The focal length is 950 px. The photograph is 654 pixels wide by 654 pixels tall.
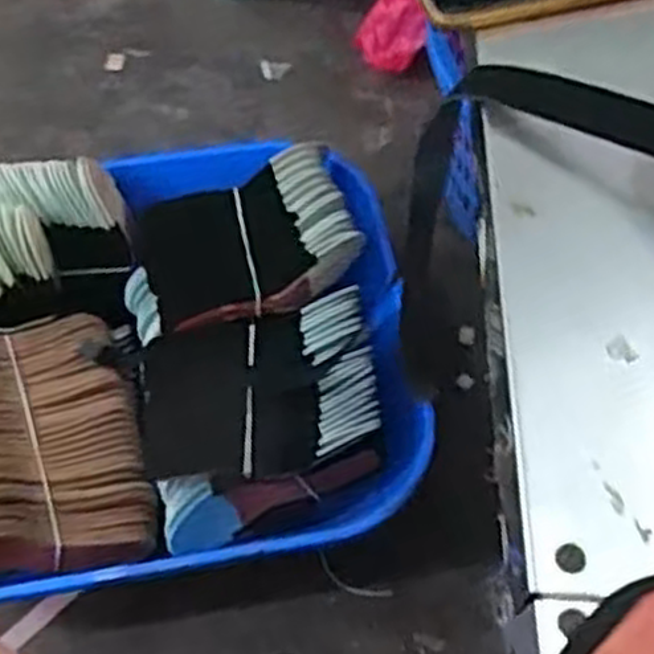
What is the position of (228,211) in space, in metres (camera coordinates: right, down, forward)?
(-0.116, -0.138, 1.112)

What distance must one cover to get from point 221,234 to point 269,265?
0.124 metres

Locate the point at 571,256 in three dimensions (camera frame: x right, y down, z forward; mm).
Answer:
(106, -32, 417)

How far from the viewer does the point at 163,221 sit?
1.114 metres

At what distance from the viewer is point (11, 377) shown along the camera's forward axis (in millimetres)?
1058

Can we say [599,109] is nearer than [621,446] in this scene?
No

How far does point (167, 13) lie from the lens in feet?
5.299

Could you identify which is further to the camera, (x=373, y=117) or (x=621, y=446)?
(x=373, y=117)

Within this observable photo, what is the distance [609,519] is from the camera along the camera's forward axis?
13.74 inches

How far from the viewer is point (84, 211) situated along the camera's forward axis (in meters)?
1.104

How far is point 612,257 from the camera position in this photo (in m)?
0.417

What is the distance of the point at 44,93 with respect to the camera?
1447 mm

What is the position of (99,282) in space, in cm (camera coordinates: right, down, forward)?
(-26.8, -5.4, 111.8)

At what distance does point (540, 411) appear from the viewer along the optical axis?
37.3 cm

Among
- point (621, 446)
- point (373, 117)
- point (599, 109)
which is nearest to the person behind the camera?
point (621, 446)

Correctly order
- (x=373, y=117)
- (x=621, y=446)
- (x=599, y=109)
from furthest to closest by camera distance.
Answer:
(x=373, y=117), (x=599, y=109), (x=621, y=446)

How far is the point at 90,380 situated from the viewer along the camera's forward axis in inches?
40.98

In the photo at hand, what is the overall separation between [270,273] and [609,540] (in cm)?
69.8

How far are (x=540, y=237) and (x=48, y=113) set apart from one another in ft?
3.908

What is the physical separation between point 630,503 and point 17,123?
1.302 meters

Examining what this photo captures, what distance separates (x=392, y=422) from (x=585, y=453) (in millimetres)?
610

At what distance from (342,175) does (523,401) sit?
0.756m
